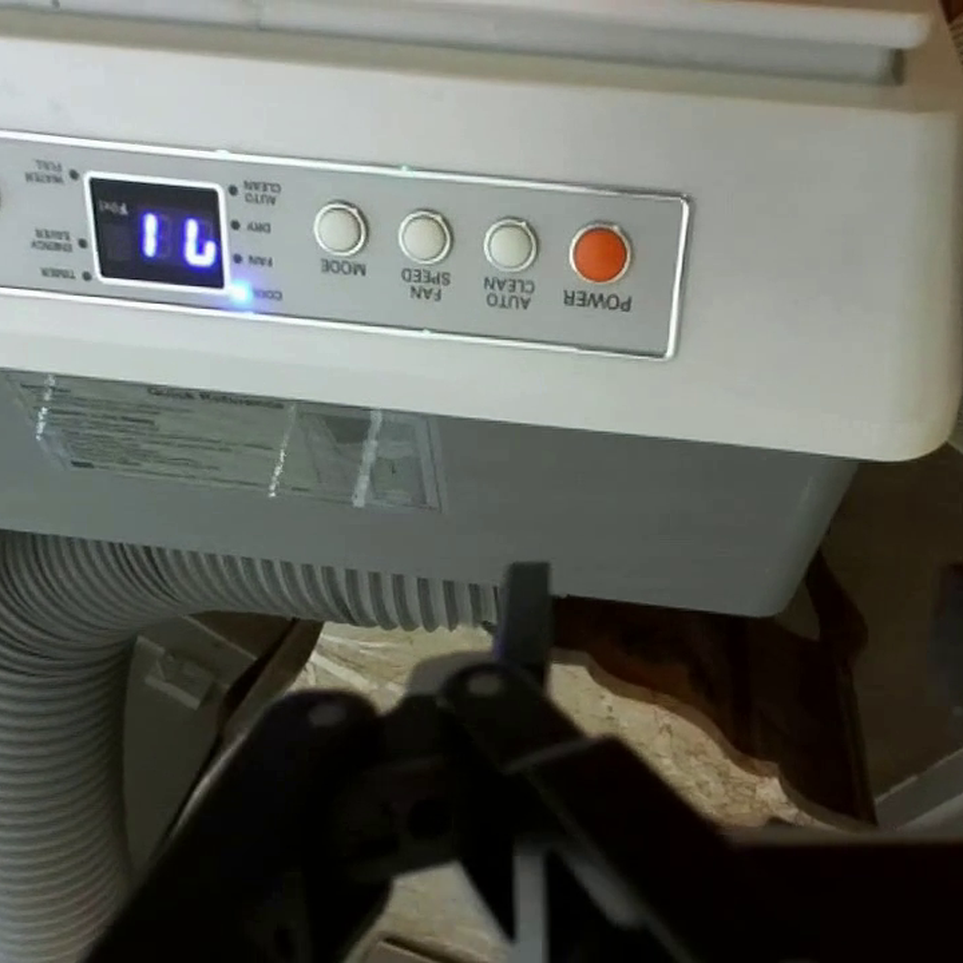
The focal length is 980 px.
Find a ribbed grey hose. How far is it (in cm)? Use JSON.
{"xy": [66, 593], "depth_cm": 69.1}
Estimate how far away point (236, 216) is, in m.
0.292
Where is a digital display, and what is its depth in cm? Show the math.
Location: (155, 216)
Opposite edges: (94, 227), (223, 238)
Span in pixels = √((223 - 94)² + (238 - 227)²) = 129 px
True span ≈ 4.0 cm
Distance = focal length · true span / span in pixels = 980 · 4.0 / 129 = 30.4 cm
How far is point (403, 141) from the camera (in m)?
0.280
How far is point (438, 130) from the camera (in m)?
0.278
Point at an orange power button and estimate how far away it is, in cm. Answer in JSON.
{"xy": [601, 249], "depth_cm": 28.7}
